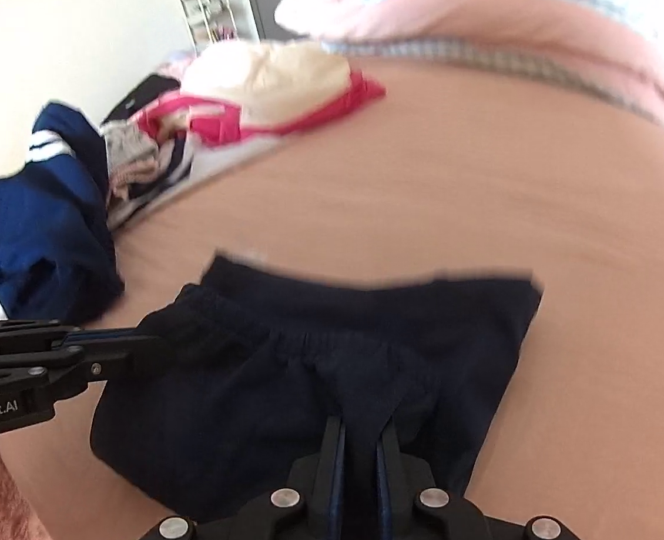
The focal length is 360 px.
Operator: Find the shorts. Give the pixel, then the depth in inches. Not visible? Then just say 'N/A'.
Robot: (x=305, y=371), 5.2 inches
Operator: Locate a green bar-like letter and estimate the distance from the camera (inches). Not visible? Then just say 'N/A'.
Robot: N/A
